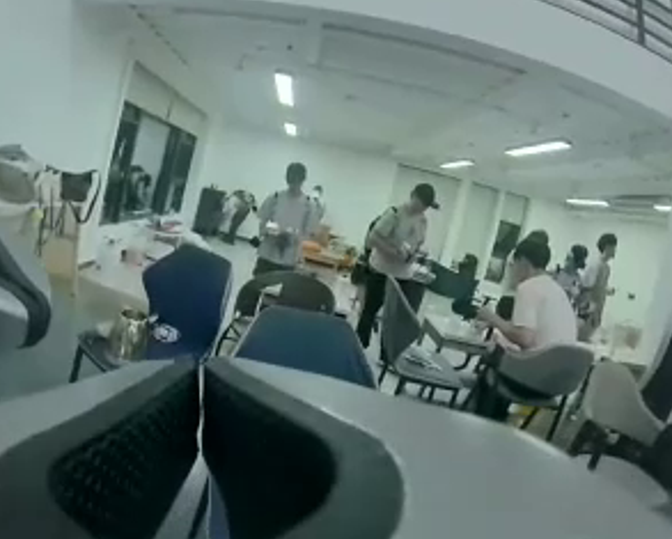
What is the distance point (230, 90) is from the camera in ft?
15.525

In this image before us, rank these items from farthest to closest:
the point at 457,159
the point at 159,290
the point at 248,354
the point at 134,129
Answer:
the point at 457,159 → the point at 134,129 → the point at 159,290 → the point at 248,354

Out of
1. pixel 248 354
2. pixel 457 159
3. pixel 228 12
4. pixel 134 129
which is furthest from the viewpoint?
pixel 457 159

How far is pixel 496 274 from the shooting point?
7.084 metres

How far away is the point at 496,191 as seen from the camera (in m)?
6.705

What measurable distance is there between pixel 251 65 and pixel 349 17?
2.048 metres

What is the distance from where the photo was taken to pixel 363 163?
5.918 metres

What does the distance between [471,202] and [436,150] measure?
1429 millimetres

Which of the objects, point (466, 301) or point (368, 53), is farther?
point (466, 301)

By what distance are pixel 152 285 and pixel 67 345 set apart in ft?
2.978

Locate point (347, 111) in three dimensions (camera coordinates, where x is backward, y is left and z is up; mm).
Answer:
(-5036, -281, 2339)

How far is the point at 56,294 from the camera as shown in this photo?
2150 millimetres

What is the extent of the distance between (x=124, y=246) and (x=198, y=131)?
2568mm

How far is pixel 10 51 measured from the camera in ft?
4.539

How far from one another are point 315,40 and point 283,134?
2.877 metres

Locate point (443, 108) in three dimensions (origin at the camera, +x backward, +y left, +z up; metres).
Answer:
(-4.356, -1.490, 1.961)

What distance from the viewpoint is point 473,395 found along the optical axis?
2.303 metres

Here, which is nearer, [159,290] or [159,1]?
[159,290]

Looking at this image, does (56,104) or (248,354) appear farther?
(56,104)

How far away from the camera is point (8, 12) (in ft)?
3.966

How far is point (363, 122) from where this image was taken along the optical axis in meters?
5.275

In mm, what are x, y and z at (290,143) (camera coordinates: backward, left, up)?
(-5733, 705, 2148)

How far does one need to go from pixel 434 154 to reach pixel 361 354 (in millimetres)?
5435
